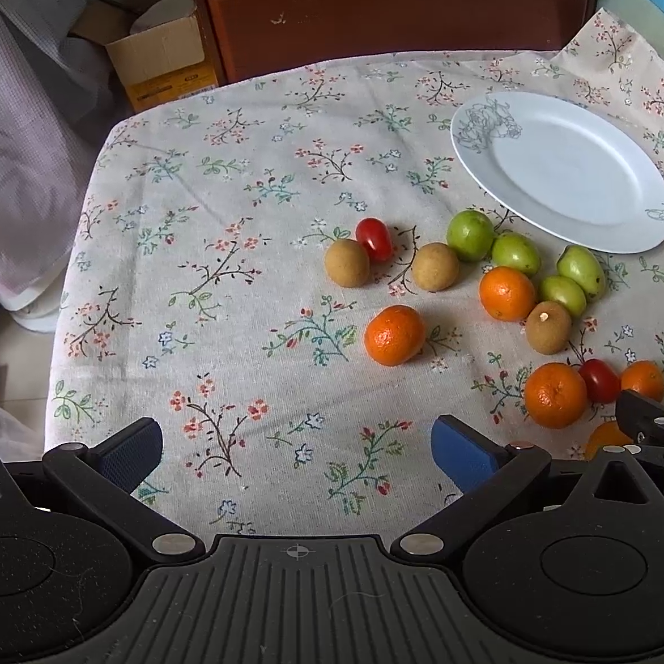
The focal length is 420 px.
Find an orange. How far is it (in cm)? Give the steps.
Pixel: (394, 335)
Endpoints: (367, 353), (421, 318)
Size in pixels = √((421 − 367)² + (353 − 318)²) = 64 px
Real size ≈ 3.2 cm
Depth = focal length × real size / size in pixels = 420 × 3.2 / 64 = 21.0 cm
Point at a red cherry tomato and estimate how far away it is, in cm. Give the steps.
Pixel: (371, 233)
Endpoints: (361, 220), (390, 258)
Size in pixels = √((390 − 361)² + (258 − 220)²) = 48 px
Real size ≈ 3.0 cm
Depth = focal length × real size / size in pixels = 420 × 3.0 / 48 = 26.2 cm
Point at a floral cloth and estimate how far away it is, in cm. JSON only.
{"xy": [205, 317], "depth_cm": 25.2}
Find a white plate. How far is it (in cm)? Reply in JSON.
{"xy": [548, 158], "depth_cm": 29.0}
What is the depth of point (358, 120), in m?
0.34
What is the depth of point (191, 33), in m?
0.44
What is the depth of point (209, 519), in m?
0.19
